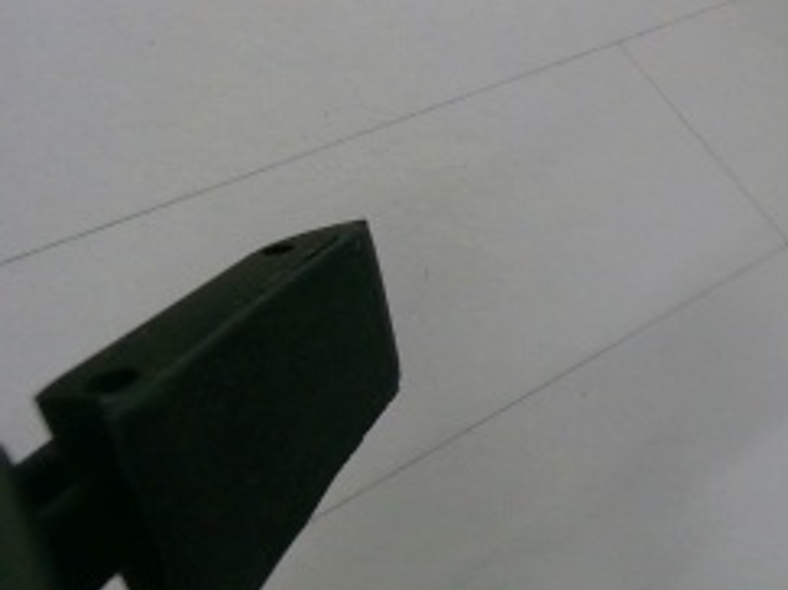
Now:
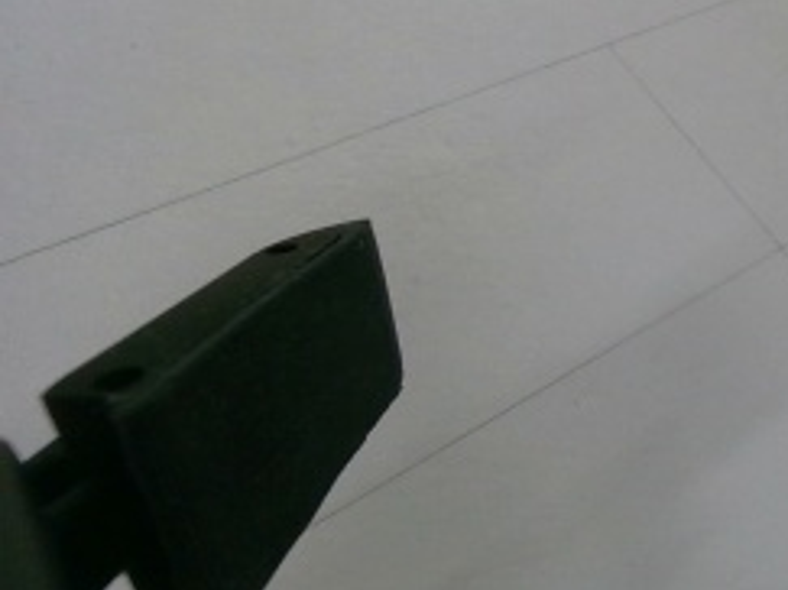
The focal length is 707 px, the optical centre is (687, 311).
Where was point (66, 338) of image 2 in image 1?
[84, 328]
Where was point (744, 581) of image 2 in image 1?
[750, 573]
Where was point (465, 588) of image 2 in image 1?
[474, 577]
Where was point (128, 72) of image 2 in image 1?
[146, 68]
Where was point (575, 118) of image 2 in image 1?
[585, 115]
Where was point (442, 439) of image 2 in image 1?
[452, 430]
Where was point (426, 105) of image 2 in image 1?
[438, 101]
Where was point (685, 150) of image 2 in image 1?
[694, 147]
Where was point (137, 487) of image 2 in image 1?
on the gripper
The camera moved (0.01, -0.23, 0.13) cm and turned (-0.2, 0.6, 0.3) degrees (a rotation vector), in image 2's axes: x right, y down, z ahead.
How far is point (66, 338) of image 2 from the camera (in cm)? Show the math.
Match in image 1: (84, 328)
Lens distortion: too large to triangulate
Depth ≈ 15.9 cm
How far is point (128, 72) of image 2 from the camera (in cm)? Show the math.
Match in image 1: (146, 68)
Lens distortion: too large to triangulate
Depth ≈ 19.4 cm
